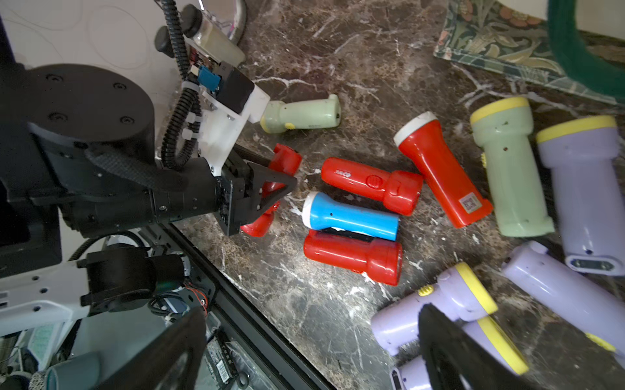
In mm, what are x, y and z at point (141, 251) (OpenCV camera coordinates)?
(-285, 91, 367)

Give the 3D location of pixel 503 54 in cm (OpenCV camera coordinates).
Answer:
(21.0, -14.2, 23.8)

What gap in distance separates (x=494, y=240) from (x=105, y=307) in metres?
0.494

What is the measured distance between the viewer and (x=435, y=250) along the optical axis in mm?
253

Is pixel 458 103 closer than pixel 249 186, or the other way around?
pixel 249 186

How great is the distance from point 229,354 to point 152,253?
0.255 metres

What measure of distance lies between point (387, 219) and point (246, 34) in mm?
423

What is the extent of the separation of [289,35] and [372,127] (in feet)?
0.737

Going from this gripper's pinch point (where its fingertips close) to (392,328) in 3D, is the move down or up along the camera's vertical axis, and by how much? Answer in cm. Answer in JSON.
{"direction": "down", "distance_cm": 8.4}

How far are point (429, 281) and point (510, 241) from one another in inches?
3.49

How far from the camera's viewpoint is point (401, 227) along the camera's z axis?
27.1 centimetres

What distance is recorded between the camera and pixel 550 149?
0.194 metres

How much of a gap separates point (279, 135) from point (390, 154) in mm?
182

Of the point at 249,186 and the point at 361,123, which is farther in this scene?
the point at 361,123

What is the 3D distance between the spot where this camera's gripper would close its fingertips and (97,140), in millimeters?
139

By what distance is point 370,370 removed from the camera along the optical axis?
10.64 inches

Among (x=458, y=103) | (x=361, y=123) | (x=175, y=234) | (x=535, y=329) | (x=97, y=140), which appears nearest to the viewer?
(x=97, y=140)

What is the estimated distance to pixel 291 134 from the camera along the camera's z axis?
35.7cm

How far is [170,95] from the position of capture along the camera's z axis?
0.565 m

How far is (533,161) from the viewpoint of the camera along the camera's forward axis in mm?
199

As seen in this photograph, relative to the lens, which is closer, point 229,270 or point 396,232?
point 396,232

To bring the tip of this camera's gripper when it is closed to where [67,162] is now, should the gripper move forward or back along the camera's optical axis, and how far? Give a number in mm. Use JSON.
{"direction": "forward", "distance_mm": 21}

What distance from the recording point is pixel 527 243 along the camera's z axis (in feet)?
0.664

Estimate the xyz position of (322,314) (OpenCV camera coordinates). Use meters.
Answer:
(0.016, 0.157, 0.304)

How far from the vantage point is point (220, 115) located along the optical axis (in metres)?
0.202

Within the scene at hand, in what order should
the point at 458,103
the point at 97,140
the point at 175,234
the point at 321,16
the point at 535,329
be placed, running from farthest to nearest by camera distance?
the point at 175,234 → the point at 321,16 → the point at 458,103 → the point at 535,329 → the point at 97,140

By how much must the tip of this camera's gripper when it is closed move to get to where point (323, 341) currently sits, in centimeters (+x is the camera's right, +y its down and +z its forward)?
(1.6, 13.9, 20.5)
